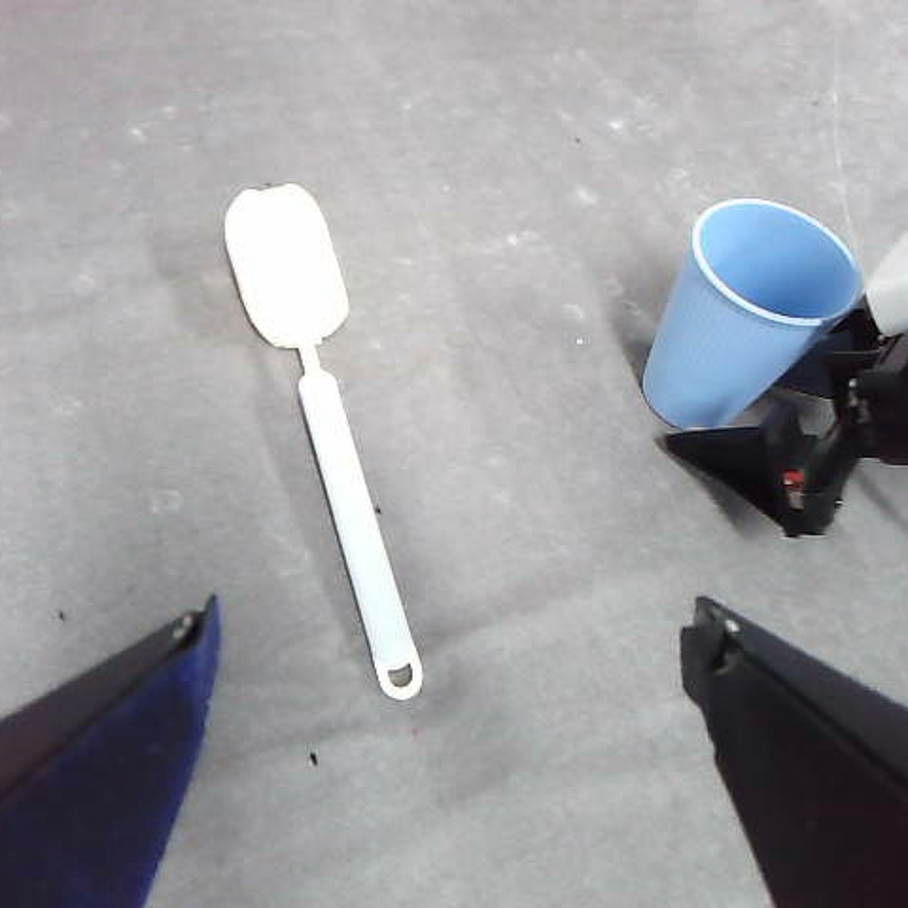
<question>What is the maximum extent of the cup at (x=742, y=314)?
1. 188 mm
2. 51 mm
3. 79 mm
4. 122 mm</question>
<answer>4.</answer>
<question>teleop here, will the cup at (x=742, y=314) fit between the pads at 30 mm open?
1. Yes
2. No</question>
<answer>2.</answer>
<question>what's the real distance the brush at (x=324, y=426) to the cup at (x=742, y=314)
1. 132 mm
2. 313 mm
3. 85 mm
4. 203 mm</question>
<answer>4.</answer>
